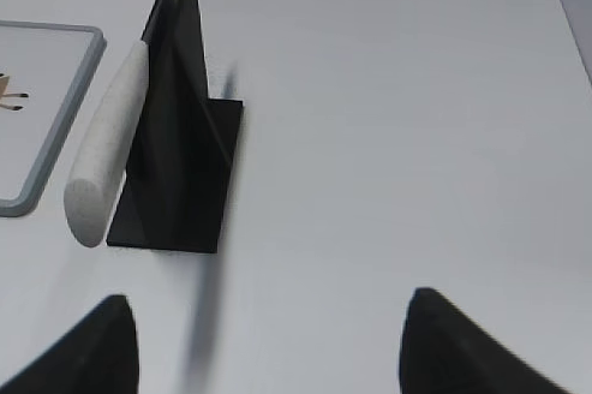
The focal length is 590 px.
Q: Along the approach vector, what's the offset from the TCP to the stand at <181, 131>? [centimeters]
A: 29.3 centimetres.
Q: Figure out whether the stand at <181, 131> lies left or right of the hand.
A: Left.
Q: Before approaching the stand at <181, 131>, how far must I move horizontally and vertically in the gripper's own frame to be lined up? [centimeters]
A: Left 5.7 centimetres; down 4.0 centimetres.
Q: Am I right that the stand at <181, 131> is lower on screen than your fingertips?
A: No.
